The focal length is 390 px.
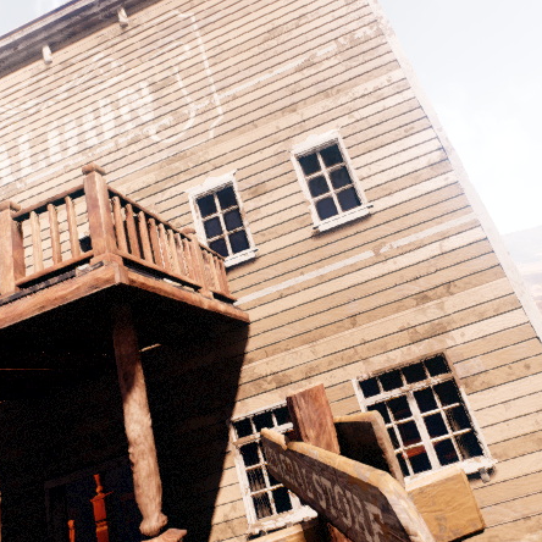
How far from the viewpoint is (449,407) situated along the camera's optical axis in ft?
17.3

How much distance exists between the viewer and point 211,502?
5925mm

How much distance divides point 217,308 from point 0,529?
2.91 metres

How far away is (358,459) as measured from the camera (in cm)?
164

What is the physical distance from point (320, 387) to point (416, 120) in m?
5.79

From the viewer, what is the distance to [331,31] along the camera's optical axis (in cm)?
716

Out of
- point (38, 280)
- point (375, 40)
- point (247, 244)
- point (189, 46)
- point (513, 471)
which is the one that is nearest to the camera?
point (38, 280)

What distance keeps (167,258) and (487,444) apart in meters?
4.71

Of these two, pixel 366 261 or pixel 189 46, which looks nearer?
pixel 366 261

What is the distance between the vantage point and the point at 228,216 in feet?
36.5

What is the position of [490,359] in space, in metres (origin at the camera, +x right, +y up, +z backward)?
(3.01, -1.20, -5.21)

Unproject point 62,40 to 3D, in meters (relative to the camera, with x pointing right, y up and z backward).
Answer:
(-4.83, 5.41, -9.26)

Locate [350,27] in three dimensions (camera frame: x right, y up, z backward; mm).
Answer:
(1521, 4600, -7043)

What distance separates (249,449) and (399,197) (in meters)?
4.54

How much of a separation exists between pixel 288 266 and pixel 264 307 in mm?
758

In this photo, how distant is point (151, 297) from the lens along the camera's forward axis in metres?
3.94

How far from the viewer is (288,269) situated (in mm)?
6349

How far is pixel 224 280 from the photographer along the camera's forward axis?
640cm

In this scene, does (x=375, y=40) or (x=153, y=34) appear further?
(x=153, y=34)

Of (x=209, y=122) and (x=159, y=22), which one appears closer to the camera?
(x=209, y=122)

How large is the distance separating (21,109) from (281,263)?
729 centimetres

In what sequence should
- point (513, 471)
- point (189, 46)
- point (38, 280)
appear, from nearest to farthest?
point (38, 280) → point (513, 471) → point (189, 46)

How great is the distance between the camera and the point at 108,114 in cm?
831
